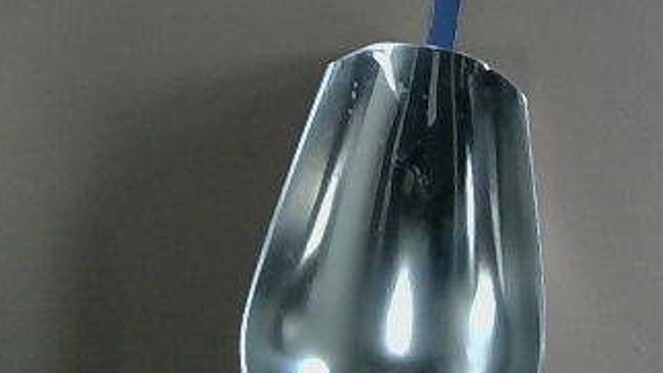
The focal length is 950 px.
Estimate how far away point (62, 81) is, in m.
0.35
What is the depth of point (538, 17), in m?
0.35
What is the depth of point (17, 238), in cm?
34.9
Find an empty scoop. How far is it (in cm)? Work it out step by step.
Location: (394, 285)
Edges: (267, 236), (544, 316)
Apparent size = √((544 - 267)² + (316 - 236)²) = 288 px
True size ≈ 9.7 cm
Distance from the camera = focal length × true size / apparent size = 950 × 9.7 / 288 = 32.0 cm
